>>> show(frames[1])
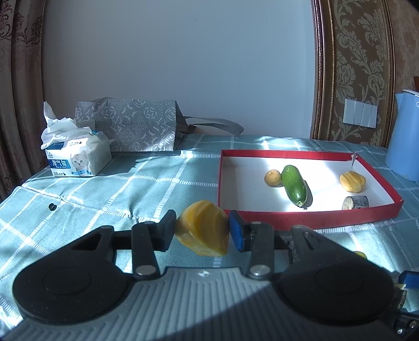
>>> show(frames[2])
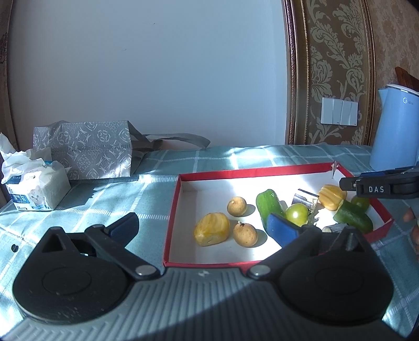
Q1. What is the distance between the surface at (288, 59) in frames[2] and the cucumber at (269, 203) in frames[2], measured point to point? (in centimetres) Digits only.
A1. 46.5

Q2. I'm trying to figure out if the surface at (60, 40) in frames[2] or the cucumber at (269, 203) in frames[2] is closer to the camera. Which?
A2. cucumber at (269, 203) in frames[2]

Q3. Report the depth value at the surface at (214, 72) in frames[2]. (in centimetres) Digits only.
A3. 58.4

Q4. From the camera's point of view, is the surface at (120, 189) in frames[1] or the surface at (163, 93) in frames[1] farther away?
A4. surface at (163, 93) in frames[1]

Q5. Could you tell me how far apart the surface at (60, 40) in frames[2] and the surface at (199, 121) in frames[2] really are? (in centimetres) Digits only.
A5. 69.6

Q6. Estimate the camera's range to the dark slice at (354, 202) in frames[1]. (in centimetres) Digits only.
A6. 20.3

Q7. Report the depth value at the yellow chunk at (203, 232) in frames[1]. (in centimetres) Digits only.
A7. 13.2

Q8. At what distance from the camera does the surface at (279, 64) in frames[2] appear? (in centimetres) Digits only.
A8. 54.5

